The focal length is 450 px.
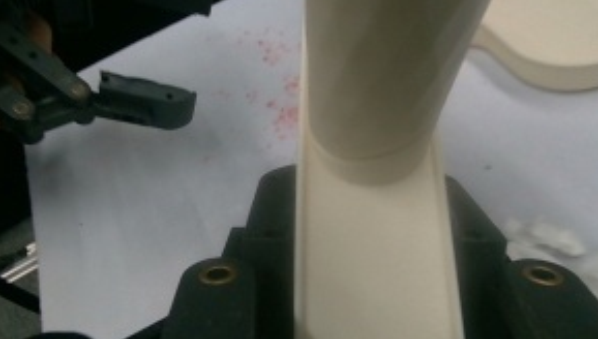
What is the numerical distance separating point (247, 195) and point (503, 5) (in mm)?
206

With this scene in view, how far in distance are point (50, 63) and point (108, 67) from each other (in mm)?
204

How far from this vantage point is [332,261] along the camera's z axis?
0.078 meters

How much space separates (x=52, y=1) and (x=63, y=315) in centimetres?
15.3

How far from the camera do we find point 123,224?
0.823ft

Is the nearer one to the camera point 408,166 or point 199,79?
point 408,166

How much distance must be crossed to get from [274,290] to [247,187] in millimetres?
167

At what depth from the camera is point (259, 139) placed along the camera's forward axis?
266mm

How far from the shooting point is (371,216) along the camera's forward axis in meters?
0.083

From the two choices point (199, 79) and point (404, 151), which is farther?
point (199, 79)

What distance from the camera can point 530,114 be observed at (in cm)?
22.2

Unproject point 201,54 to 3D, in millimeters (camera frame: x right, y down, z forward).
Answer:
(-74, -87, 351)

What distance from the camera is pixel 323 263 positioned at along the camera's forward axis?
7.8 centimetres

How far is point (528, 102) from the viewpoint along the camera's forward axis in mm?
228

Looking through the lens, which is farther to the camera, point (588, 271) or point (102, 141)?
point (102, 141)

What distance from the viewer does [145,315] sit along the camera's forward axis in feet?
0.677

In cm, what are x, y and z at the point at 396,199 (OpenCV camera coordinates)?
(1.8, 0.6, 8.4)
